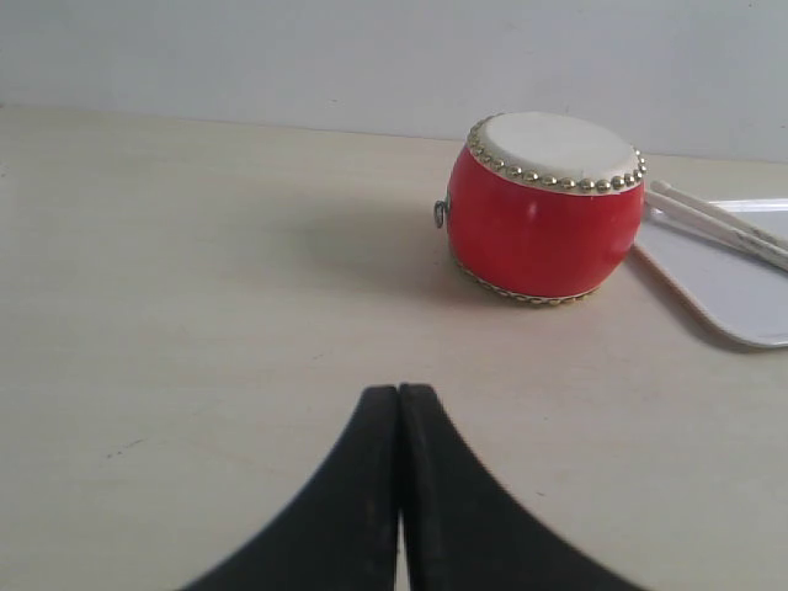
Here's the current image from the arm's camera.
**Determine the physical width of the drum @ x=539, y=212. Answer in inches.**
5.2 in

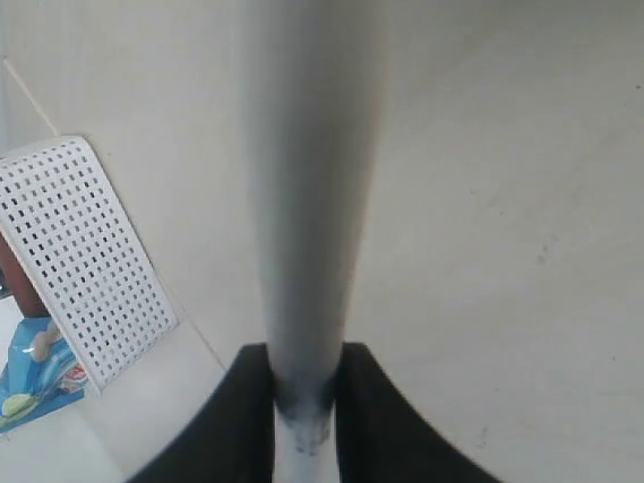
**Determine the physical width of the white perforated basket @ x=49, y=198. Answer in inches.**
3.4 in

